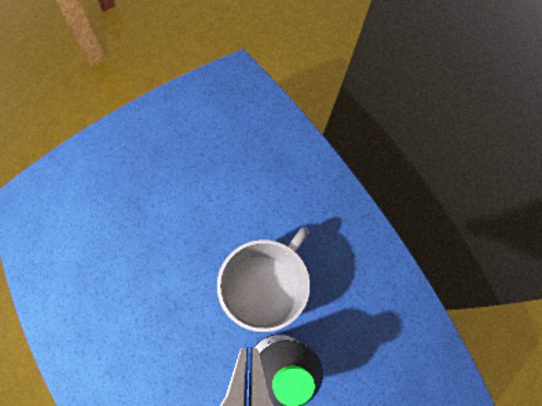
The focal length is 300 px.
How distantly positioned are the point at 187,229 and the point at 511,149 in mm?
591

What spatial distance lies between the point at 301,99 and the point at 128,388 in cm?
134.2

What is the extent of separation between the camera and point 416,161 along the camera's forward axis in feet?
2.39

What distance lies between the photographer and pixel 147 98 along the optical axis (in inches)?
16.92

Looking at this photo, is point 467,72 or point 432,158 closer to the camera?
point 467,72

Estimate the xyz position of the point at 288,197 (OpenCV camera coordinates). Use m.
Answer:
(0.022, -0.007, 0.386)

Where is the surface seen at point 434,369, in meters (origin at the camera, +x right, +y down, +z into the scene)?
(0.220, 0.216, 0.318)

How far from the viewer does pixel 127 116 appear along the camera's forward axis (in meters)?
0.42

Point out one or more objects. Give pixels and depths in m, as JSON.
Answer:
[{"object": "mug", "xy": [264, 284], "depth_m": 0.342}, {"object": "bottle", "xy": [289, 379], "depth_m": 0.196}]

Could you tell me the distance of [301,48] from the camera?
59.52 inches

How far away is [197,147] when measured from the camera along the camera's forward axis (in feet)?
1.32

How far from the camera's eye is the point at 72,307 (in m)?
0.31

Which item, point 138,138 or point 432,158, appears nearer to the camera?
point 138,138

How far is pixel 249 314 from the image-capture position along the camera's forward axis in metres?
0.33

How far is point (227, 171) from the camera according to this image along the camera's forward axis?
15.48 inches

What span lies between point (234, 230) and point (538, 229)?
607 mm

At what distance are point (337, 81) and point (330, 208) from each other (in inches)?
49.37

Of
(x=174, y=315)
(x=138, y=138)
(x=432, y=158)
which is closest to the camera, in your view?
(x=174, y=315)
